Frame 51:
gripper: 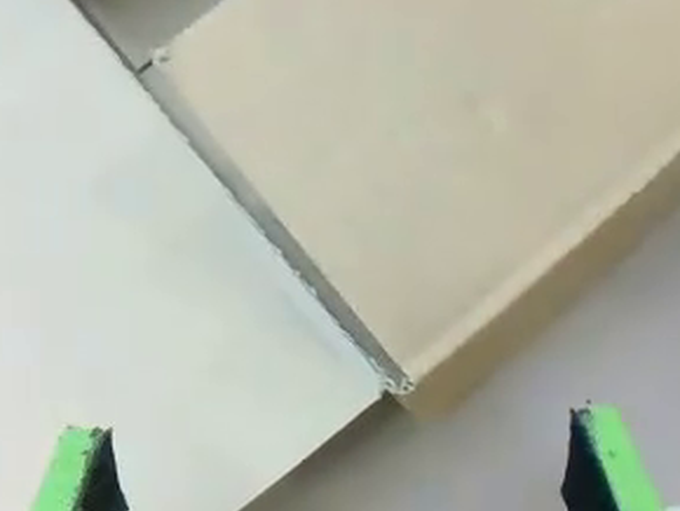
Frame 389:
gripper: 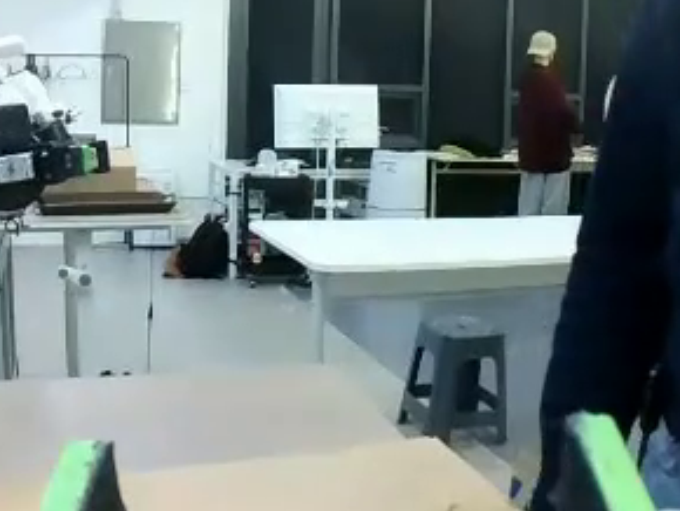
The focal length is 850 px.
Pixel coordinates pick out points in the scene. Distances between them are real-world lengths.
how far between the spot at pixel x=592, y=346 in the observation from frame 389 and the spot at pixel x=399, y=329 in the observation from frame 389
268 centimeters.
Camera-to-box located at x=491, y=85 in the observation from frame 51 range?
24 centimeters.
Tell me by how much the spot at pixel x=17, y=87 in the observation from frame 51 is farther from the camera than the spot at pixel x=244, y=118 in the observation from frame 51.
6 centimeters.
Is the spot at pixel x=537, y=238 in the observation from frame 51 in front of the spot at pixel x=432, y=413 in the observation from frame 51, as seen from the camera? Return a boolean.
True
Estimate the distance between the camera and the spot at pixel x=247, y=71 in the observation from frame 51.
25 centimeters.
